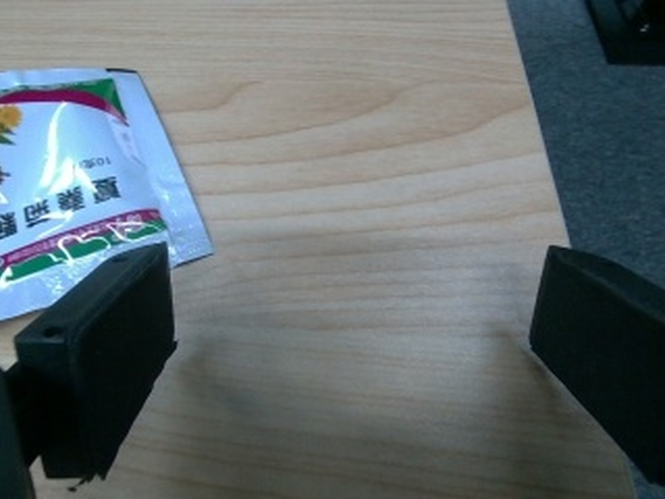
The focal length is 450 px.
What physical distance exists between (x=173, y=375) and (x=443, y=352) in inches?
2.47

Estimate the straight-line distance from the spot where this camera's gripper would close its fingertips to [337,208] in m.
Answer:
0.02

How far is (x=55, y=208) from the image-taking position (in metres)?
0.11

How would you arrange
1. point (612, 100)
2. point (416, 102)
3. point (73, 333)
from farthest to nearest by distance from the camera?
point (612, 100) → point (416, 102) → point (73, 333)

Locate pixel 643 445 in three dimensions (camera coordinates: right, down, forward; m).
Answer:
(0.046, 0.029, 0.069)

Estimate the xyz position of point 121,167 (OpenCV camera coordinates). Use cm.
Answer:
(-5.9, -2.3, 12.2)

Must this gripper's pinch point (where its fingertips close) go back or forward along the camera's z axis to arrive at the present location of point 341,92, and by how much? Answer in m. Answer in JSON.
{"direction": "forward", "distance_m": 0.036}

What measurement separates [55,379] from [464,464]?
0.08 meters

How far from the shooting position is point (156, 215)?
0.12 m

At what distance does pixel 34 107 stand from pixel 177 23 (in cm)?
6.9

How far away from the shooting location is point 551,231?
0.12m

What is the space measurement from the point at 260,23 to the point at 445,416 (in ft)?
0.48

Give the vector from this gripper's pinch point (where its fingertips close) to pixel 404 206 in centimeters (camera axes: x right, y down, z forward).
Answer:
(1.7, -1.8, 1.4)

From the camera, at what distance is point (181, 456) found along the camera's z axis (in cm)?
9.4

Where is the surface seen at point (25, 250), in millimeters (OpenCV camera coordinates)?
(-77, 0, 108)

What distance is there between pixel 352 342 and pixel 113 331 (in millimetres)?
56

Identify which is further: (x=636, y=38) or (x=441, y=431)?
(x=636, y=38)

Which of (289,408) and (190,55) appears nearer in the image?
(289,408)

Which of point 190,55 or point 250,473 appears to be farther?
point 190,55

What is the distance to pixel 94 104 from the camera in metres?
0.13

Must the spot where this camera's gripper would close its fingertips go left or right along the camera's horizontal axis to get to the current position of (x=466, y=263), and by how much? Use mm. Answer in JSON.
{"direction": "right", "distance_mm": 32}

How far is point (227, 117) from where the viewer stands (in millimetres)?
143

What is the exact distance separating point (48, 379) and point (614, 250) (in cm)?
97.8

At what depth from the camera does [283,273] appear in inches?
4.55

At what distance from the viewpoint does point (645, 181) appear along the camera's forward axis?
937mm

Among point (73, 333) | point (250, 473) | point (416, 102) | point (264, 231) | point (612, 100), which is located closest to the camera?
point (73, 333)

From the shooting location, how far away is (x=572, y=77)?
1.09 m
